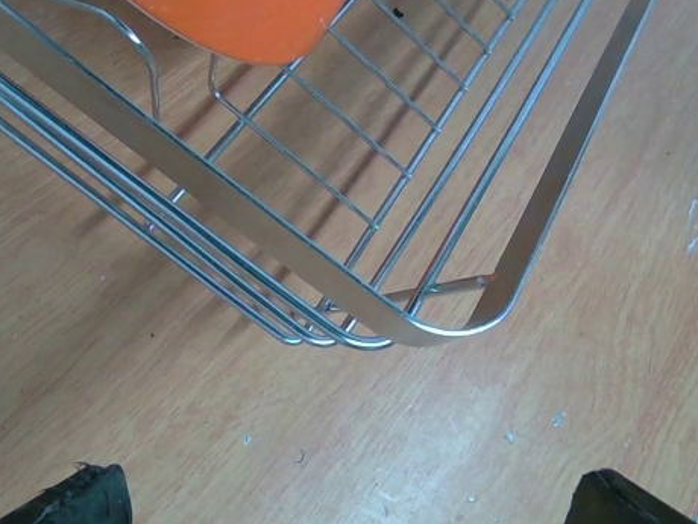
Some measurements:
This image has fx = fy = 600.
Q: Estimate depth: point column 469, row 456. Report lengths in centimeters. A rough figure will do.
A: Roughly 25 cm.
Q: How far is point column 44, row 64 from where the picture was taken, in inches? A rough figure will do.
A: Roughly 4 in.
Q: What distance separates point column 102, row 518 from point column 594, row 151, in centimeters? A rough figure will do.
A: Roughly 33 cm.
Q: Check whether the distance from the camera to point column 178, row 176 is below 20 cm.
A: Yes.
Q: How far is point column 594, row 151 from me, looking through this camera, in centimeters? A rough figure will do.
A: Roughly 34 cm.
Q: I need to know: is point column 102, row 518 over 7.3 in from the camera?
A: No.
